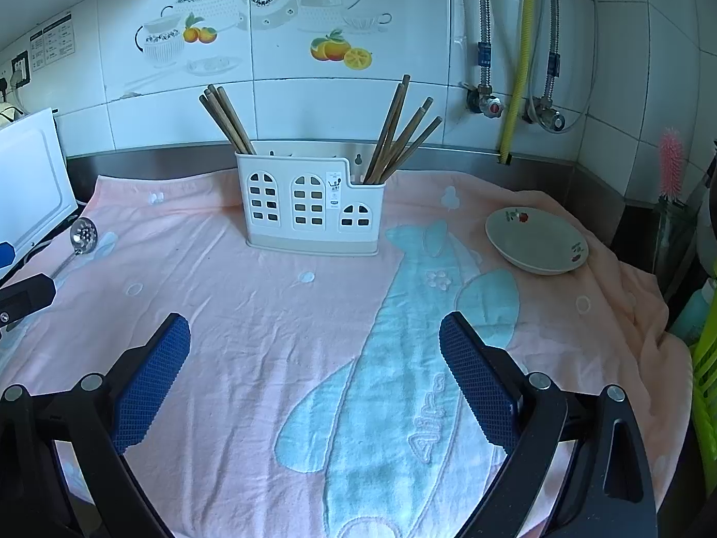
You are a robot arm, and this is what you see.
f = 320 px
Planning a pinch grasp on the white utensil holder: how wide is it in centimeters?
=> 19
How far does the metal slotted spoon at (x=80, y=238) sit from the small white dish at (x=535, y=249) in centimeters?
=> 76
